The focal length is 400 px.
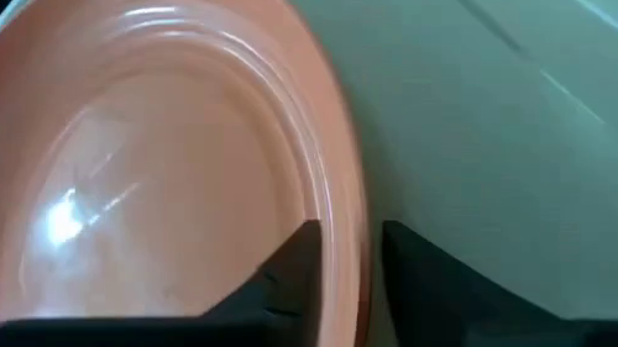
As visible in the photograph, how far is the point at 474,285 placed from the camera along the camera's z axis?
6.8cm

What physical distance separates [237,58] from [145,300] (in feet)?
0.335

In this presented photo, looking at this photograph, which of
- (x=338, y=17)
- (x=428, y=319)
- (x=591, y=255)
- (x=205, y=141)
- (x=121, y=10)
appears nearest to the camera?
(x=428, y=319)

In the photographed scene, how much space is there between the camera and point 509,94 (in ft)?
0.361

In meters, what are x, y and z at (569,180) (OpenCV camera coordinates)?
(0.067, 0.002, 0.100)

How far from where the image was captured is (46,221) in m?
0.193

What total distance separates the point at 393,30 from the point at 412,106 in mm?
28

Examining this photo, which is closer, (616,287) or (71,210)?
(616,287)

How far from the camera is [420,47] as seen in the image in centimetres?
12.5

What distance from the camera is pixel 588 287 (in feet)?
0.307

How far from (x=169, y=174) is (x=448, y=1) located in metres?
0.123

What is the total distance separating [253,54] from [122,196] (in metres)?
0.084

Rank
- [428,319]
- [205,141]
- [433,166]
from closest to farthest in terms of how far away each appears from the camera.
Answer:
[428,319] → [433,166] → [205,141]

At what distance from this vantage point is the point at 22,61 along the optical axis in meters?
0.198

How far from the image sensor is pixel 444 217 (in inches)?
4.43

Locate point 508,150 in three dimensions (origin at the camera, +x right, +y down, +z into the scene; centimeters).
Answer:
(5.5, -0.6, 10.8)

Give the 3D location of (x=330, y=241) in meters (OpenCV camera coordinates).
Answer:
(0.007, 0.020, 0.120)

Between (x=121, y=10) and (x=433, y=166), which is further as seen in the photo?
(x=121, y=10)

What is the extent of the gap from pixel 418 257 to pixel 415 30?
0.262ft

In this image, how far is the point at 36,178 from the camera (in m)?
0.202

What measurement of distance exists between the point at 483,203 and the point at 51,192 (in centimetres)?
19.2

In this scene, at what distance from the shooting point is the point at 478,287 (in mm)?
67
